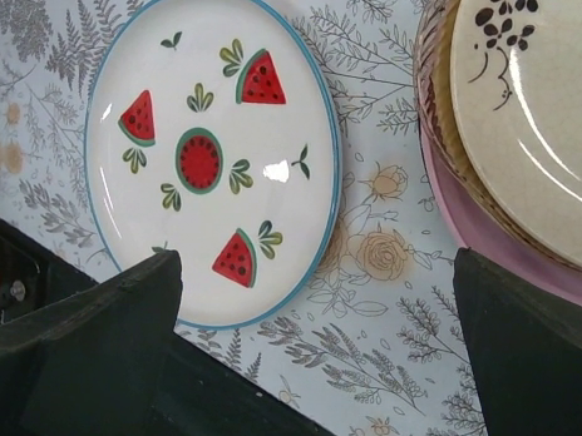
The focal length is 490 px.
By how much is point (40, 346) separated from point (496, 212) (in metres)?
0.15

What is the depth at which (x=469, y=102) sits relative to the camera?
18.1cm

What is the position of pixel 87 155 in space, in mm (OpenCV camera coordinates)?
(-145, -44, 357)

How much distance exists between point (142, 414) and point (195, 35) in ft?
0.80

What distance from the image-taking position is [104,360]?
10.0 centimetres

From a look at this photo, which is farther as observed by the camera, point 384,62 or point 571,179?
point 384,62

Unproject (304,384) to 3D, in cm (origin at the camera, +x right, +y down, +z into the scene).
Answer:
(0.8, 10.0, 30.0)

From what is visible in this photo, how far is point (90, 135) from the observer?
0.36 m

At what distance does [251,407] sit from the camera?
1.078 ft

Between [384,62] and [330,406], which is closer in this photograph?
[384,62]

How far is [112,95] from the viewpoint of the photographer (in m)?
0.35

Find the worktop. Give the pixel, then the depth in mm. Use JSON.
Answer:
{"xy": [384, 5], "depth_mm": 242}

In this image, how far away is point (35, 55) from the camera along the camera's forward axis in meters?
0.41

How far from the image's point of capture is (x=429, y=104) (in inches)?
7.20

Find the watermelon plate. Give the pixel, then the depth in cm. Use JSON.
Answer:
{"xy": [208, 155], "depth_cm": 30.9}

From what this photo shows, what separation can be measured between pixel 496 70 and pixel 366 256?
0.12m

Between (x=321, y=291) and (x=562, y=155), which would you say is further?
(x=321, y=291)

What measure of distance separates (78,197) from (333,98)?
9.54 inches

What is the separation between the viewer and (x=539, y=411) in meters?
0.09
